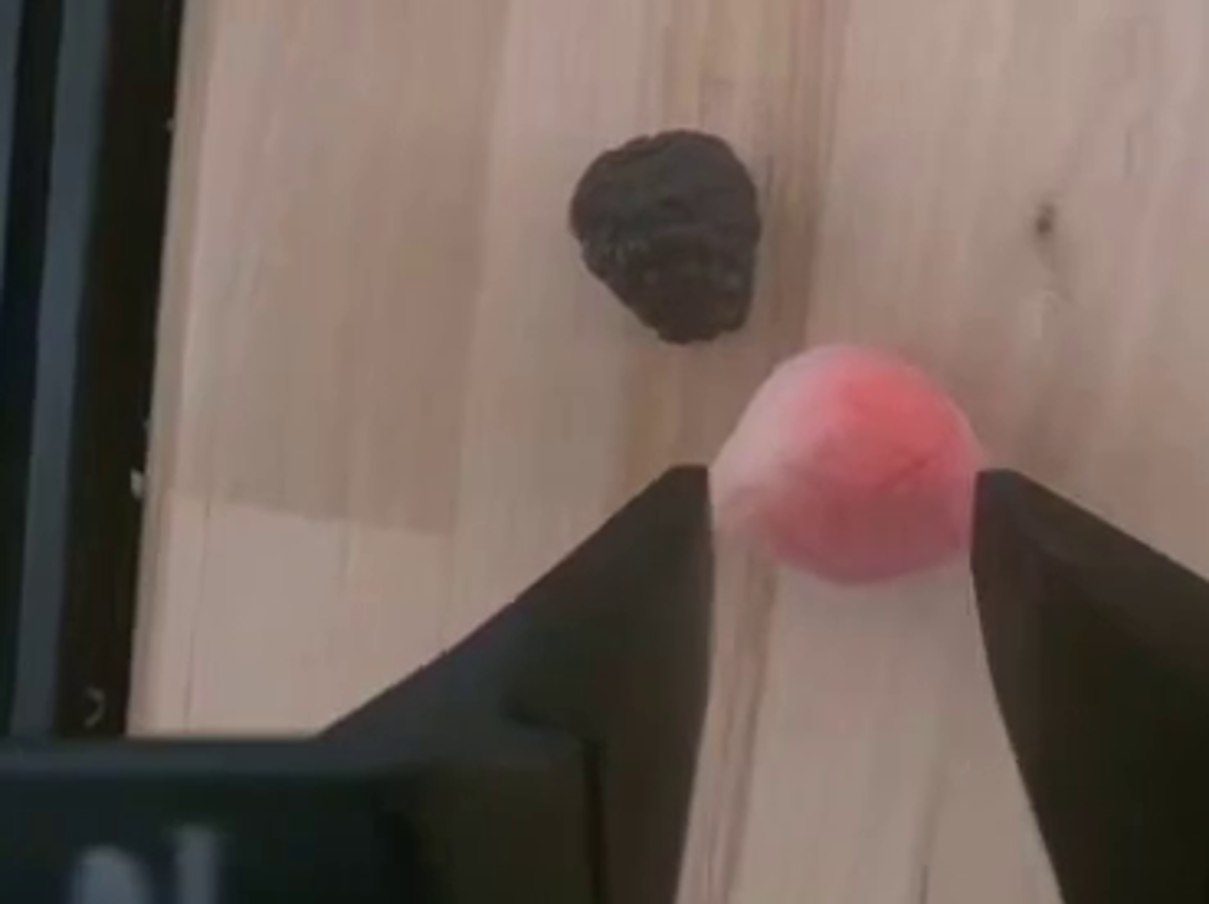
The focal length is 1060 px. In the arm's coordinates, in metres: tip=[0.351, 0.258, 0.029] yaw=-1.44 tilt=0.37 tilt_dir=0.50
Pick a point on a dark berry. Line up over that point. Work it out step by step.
Dark berry: pixel (666, 230)
Spot straight below the gripper: (864, 506)
Offset right in the image ≈ -0.023 m
Offset up in the image ≈ 0.031 m
Image right, in the arm's axes = (cos(yaw), sin(yaw)) = (cos(-1.44), sin(-1.44)) = (0.130, -0.991)
Image up, in the arm's axes = (-sin(yaw), cos(yaw)) = (0.991, 0.130)
Move = offset right · image right + offset up · image up = -0.023 · (0.130, -0.991) + 0.031 · (0.991, 0.130) = (0.028, 0.027) m
Goal = tip + move = (0.351, 0.258) + (0.028, 0.027) = (0.379, 0.285) m
Length of the move = √(0.028² + 0.027²) = 0.039 m
Lined up to begin with (within 0.02 m)? 0.039 ≥ 0.02, so no
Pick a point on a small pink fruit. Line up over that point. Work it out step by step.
Small pink fruit: pixel (840, 460)
Spot straight below the gripper: (864, 506)
Offset right in the image ≈ -0.002 m
Offset up in the image ≈ 0.005 m
Image right, in the arm's axes = (cos(yaw), sin(yaw)) = (cos(-1.44), sin(-1.44)) = (0.130, -0.991)
Image up, in the arm's axes = (-sin(yaw), cos(yaw)) = (0.991, 0.130)
Move = offset right · image right + offset up · image up = -0.002 · (0.130, -0.991) + 0.005 · (0.991, 0.130) = (0.005, 0.003) m
Goal = tip + move = (0.351, 0.258) + (0.005, 0.003) = (0.356, 0.261) m
Length of the move = √(0.005² + 0.003²) = 0.006 m
Lined up to begin with (within 0.02 m)? 0.006 < 0.02, so yes
